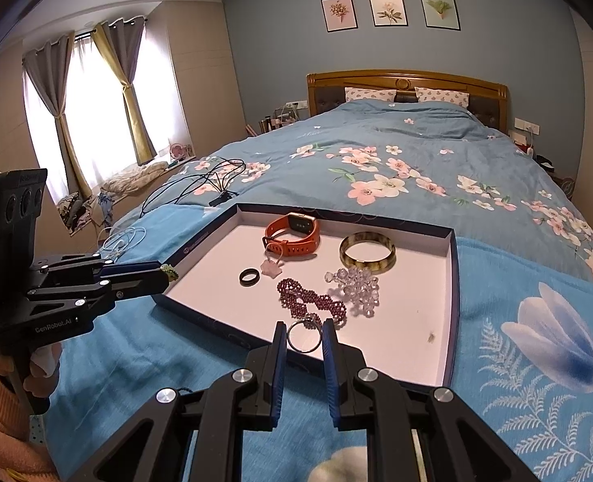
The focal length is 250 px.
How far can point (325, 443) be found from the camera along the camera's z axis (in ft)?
0.39

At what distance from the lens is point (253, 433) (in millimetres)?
131

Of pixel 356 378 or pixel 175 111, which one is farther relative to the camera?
pixel 175 111

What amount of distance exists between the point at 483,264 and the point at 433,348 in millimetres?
127

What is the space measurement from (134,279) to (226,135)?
284.0cm

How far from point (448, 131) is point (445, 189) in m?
0.98

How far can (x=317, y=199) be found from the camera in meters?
0.53

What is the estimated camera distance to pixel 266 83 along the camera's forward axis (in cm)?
235.8

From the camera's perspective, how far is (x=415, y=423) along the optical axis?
2.23 inches

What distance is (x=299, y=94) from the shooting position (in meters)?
2.27

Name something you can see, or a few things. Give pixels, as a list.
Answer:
- silver ring (303, 337)

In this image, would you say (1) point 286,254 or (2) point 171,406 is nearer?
(2) point 171,406

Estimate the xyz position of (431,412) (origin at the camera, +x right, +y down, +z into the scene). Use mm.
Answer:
(41, 51, 54)

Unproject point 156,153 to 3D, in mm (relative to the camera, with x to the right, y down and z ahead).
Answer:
(-1487, -974, 2265)

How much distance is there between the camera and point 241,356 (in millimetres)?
187

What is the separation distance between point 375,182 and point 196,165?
89.6cm

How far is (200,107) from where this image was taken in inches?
87.26

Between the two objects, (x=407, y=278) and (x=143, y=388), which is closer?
(x=143, y=388)
